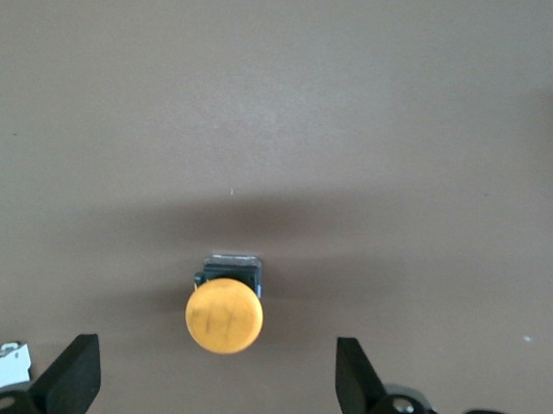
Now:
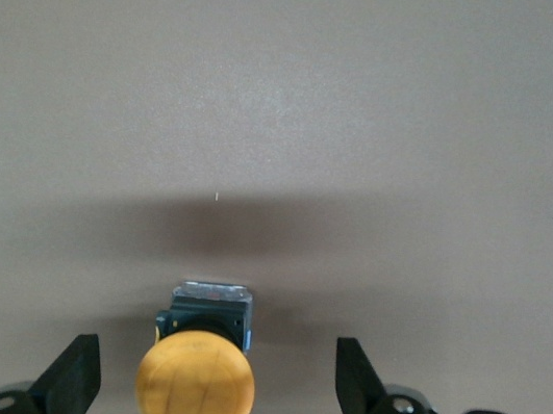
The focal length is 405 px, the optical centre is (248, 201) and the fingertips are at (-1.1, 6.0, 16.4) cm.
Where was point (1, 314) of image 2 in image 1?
[77, 285]
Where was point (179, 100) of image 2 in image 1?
[201, 122]
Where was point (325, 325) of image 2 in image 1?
[317, 283]
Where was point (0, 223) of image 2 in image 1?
[62, 223]
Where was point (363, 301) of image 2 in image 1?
[344, 264]
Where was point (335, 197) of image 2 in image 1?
[320, 188]
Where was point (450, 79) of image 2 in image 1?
[401, 92]
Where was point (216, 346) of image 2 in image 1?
[236, 287]
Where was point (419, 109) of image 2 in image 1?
[378, 117]
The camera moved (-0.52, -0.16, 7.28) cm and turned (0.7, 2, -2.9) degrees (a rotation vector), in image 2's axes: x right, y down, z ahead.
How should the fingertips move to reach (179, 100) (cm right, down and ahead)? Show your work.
Match in image 1: (201, 122)
Lens distortion: small
With the camera's turn undone = (201, 122) rotated by (-0.7, -2, 2.9) degrees = (191, 124)
Shift in y = 124 - 100 = 24 px
Pixels from centre = 124 - 201 = -77 px
Depth = (focal length · move down - pixels from centre · move ahead) / shift = (405 · (-0.16) - (-77) · 7.28) / 24 = (-64.8 - (-560.56)) / 24 = 495.76 / 24 = 20.7 cm
Right of the camera = (x - centre x) · depth / focal length = (179 - 248) · 20.7 / 405 = -3.5 cm
Down from the camera = (y - centre y) · depth / focal length = (100 - 201) · 20.7 / 405 = -5.2 cm
From the fingertips = (right, down, depth) - fingertips = (-3.5, -5.2, 20.7) - (-1.1, 6.0, 16.4) = (-2.4, -11.2, 4.3) cm
Between the fingers? no
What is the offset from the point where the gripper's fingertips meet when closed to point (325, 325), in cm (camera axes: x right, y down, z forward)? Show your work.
Match in image 1: (317, 283)
Lens distortion: small
With the camera's turn undone = (317, 283) rotated by (-0.7, -2, 2.9) degrees = (298, 291)
Shift in y = 291 - 325 = -34 px
Pixels from centre = 291 - 201 = 90 px
Depth = (focal length · move down - pixels from centre · move ahead) / shift = (405 · (-0.16) - 90 · 7.28) / (-34) = (-64.8 - 655.2) / (-34) = -720 / (-34) = 21.2 cm
Right of the camera = (x - centre x) · depth / focal length = (325 - 248) · 21.2 / 405 = 4.0 cm
Down from the camera = (y - centre y) · depth / focal length = (325 - 201) · 21.2 / 405 = 6.5 cm
From the fingertips = (right, down, depth) - fingertips = (4.0, 6.5, 21.2) - (-1.1, 6.0, 16.4) = (5.1, 0.5, 4.8) cm
Between the fingers? no
